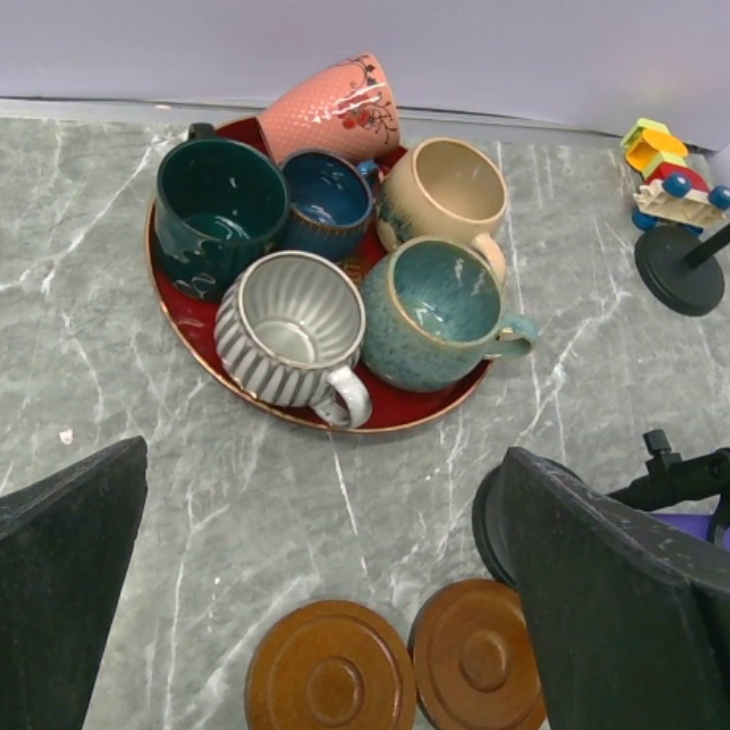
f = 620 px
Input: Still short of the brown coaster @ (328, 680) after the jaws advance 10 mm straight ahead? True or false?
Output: true
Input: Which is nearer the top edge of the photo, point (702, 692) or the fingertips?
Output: the fingertips
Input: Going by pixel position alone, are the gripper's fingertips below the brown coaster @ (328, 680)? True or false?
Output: false
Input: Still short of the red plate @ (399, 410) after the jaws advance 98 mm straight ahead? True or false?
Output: true
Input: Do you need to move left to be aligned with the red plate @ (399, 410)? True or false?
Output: false
